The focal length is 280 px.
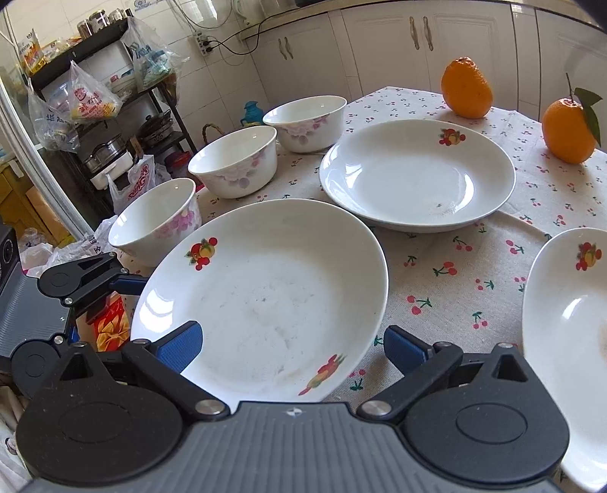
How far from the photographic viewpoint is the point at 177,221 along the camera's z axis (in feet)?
0.779

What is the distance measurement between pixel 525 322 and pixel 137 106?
1.816 metres

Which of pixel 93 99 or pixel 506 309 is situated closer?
pixel 506 309

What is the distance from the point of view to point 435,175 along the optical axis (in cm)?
25.0

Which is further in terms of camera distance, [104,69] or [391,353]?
[104,69]

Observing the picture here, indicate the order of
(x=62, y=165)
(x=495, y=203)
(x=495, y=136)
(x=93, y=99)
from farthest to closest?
1. (x=62, y=165)
2. (x=93, y=99)
3. (x=495, y=136)
4. (x=495, y=203)

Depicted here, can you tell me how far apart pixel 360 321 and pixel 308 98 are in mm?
343

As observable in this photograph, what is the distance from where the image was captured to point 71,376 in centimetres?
6.1

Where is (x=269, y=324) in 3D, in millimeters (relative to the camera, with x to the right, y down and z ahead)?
(-16, 43, 185)

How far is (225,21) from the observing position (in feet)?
4.193

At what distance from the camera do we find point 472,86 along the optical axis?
27.5 centimetres

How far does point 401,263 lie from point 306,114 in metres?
0.278

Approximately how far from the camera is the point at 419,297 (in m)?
0.170

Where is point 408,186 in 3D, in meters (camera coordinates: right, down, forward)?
(0.109, -0.070, 0.247)

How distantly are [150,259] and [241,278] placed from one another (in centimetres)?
10.2

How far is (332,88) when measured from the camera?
1.285m

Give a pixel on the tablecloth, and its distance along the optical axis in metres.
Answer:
[448, 273], 0.175 metres

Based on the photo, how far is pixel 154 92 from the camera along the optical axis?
1.284 metres
